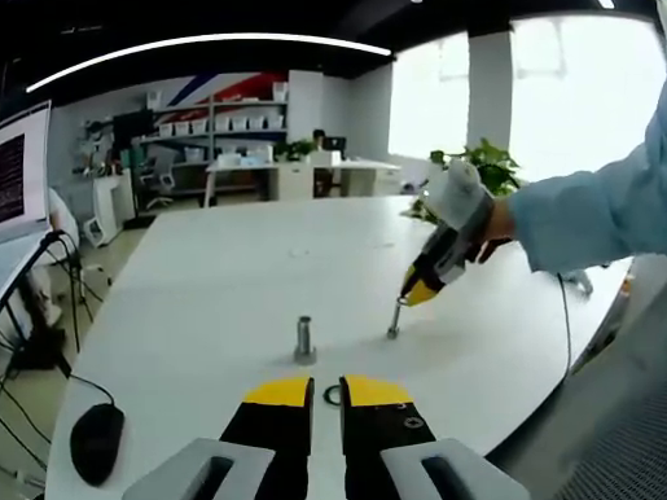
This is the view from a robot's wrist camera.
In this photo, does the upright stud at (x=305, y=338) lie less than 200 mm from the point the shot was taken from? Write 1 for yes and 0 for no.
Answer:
0
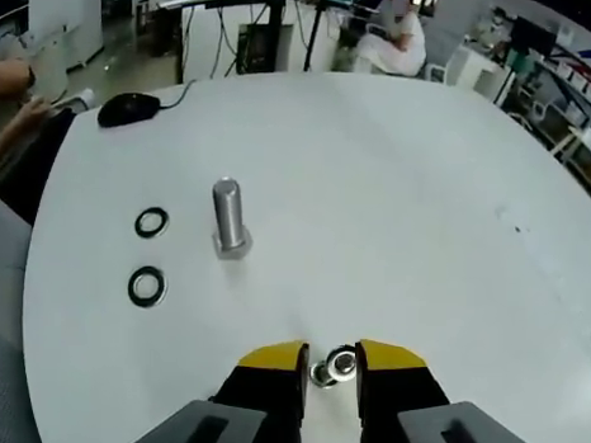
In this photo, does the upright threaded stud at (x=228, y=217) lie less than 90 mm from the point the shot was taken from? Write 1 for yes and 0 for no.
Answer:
0
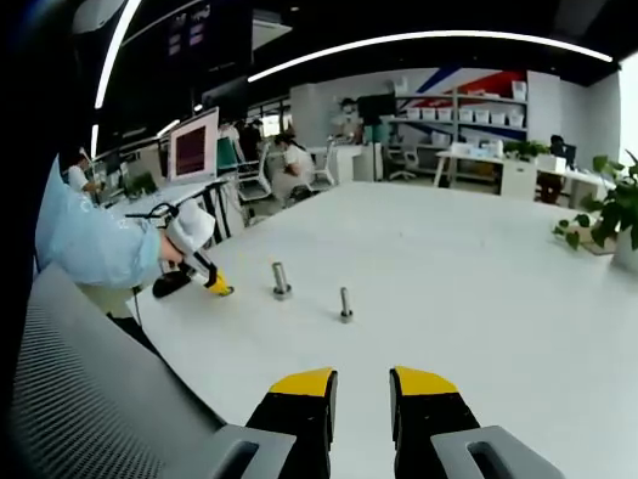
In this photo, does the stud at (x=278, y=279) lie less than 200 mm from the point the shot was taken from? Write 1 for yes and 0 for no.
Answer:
0
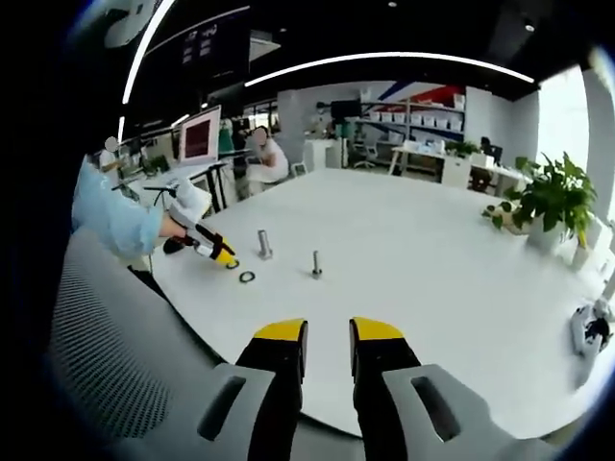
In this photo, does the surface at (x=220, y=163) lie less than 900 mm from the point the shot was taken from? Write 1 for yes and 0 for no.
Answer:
1
